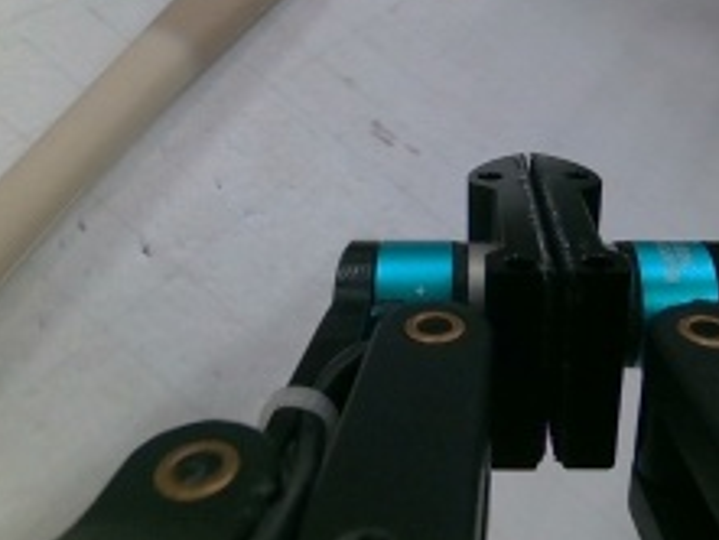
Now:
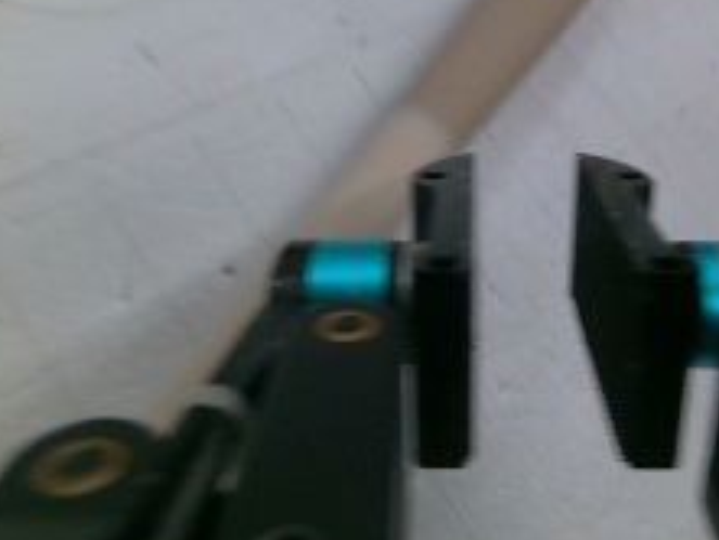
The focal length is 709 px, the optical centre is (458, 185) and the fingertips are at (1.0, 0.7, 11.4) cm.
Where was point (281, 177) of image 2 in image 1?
[29, 89]
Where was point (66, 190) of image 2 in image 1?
out of view
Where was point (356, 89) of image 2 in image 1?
[90, 21]
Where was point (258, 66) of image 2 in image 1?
out of view
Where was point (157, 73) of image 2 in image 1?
out of view
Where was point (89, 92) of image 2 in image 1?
out of view
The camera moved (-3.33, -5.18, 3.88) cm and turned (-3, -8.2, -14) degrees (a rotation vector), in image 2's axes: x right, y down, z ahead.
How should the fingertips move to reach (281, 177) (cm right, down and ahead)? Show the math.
In image 1: (29, 89)
Lens distortion: small
With the camera's turn undone = (29, 89) rotated by (3, 8.2, 14) degrees = (190, -25)
Shift in y = -25 - 177 = -202 px
Pixels from centre = -25 - 185 = -210 px
Depth = (focal length × move down - pixels from centre × move ahead) / shift = (709 × (-5.18) - (-210) × 3.88) / (-202) = (-3672.62 - (-814.8)) / (-202) = -2857.82 / (-202) = 14.1 cm
Right of the camera = (x - centre x) × depth / focal length = (281 - 458) × 14.1 / 709 = -3.5 cm
Down from the camera = (y - centre y) × depth / focal length = (177 - 185) × 14.1 / 709 = -0.2 cm
From the fingertips = (right, down, depth) - fingertips = (-3.5, -0.2, 14.1) - (1.0, 0.7, 11.4) = (-4.5, -0.9, 2.7) cm
Would closing now pinch that exact spot? no
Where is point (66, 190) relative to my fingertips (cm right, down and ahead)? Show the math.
In image 1: out of view, so can't triangulate
Estimated depth ≈ 12.1 cm
Right of the camera = (x - centre x) × depth / focal length = (66 - 458) × 12.1 / 709 = -6.7 cm
Down from the camera = (y - centre y) × depth / focal length = (190 - 185) × 12.1 / 709 = 0.1 cm
From the fingertips = (right, down, depth) - fingertips = (-6.7, 0.1, 12.1) - (1.0, 0.7, 11.4) = (-7.7, -0.6, 0.7) cm
Would closing now pinch that exact spot? no
